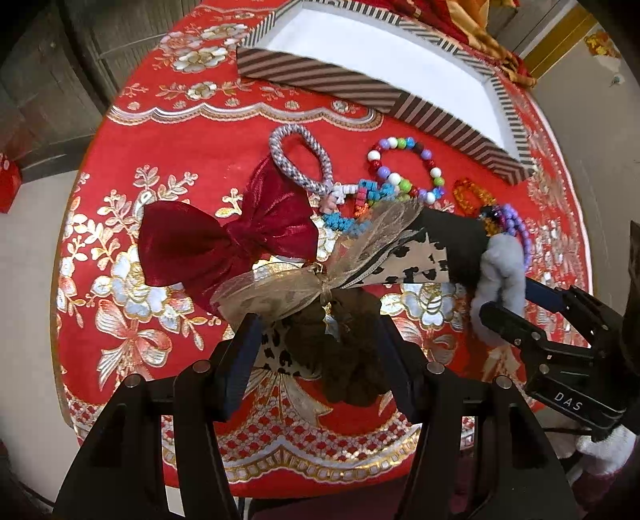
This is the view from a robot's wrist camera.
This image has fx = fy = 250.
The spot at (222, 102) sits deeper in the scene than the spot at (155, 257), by 0.059m.
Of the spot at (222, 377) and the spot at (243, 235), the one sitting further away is the spot at (243, 235).
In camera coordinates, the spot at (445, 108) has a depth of 0.215m.
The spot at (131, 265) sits 0.134m from the camera.
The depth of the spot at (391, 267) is 0.120m.
